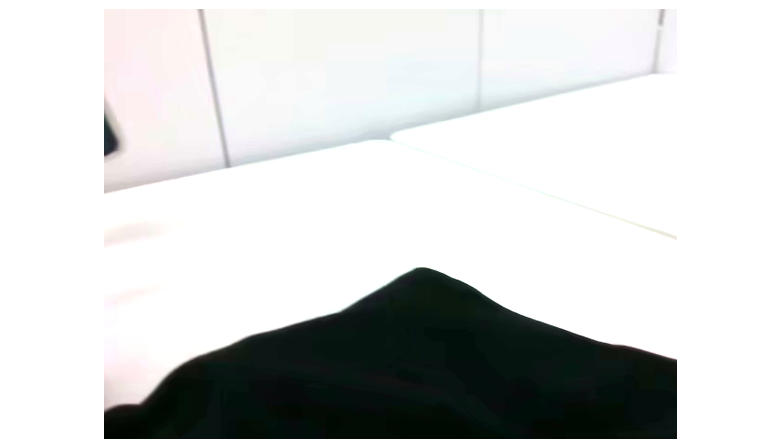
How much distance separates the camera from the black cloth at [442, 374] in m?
0.288 m
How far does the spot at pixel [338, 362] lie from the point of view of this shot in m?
0.297 m
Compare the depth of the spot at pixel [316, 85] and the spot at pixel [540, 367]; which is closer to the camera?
the spot at pixel [540, 367]
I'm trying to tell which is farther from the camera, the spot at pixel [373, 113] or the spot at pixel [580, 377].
the spot at pixel [373, 113]
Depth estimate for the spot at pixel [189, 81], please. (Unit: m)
0.634 m
